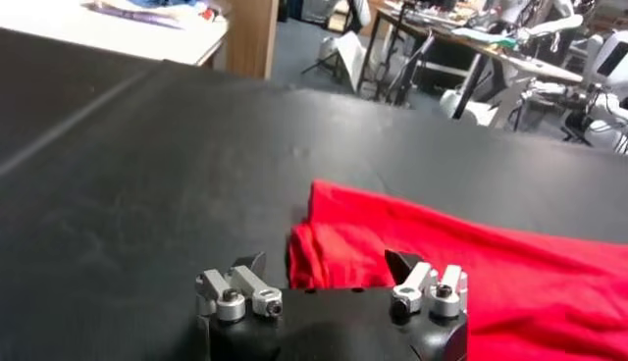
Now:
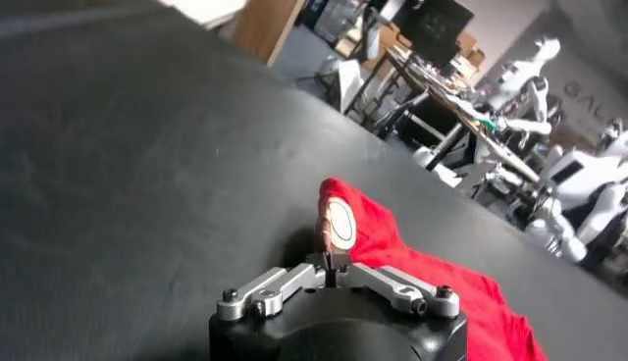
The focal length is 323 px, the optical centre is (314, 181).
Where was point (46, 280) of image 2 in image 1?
[138, 324]
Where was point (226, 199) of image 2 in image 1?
[258, 214]
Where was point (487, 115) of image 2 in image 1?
[503, 33]
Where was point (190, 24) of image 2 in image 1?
[184, 68]
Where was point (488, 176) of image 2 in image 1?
[524, 95]
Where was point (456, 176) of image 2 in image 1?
[491, 107]
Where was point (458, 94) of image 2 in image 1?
[466, 23]
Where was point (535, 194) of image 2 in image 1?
[583, 96]
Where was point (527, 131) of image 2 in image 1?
[555, 32]
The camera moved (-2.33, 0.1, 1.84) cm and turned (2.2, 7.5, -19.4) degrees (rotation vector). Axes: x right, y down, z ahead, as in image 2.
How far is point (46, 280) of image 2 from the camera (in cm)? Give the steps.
Match in image 1: (138, 324)
Lens distortion: small
Without the rotation = (138, 324) rotated by (-2.2, -7.5, 19.4) degrees = (30, 271)
Shift in x = 30 - 46 = -16 px
Pixels from centre = 30 - 314 = -284 px
Depth = (focal length * move right - pixels from centre * move ahead) / shift = (323 * (-2.33) - (-284) * 1.84) / (-16) = (-752.59 - (-522.56)) / (-16) = -230.03 / (-16) = 14.4 cm
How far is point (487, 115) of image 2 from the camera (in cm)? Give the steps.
Match in image 1: (503, 33)
Lens distortion: small
Without the rotation = (503, 33) rotated by (-2.2, -7.5, 19.4) degrees = (481, 115)
Shift in x = 481 - 487 = -6 px, too small to triangulate
Depth by eye: about 263.2 cm
